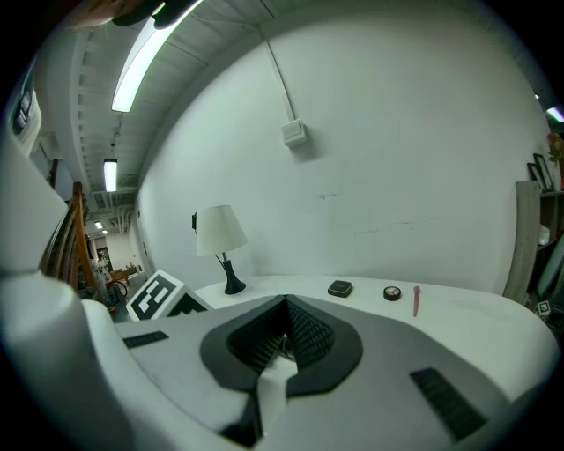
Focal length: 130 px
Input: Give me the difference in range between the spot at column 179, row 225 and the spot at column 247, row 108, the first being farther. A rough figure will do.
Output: ~0.51 metres
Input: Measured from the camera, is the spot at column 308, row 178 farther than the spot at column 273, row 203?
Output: no
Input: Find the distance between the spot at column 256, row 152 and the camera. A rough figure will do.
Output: ~0.56 metres
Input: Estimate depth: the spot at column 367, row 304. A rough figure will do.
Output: ~0.29 metres
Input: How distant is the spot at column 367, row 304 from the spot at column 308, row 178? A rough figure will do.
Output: ~0.45 metres
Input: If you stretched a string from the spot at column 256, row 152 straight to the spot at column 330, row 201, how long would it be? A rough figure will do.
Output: ~0.40 metres
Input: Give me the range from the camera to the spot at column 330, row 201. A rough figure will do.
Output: ~0.46 metres
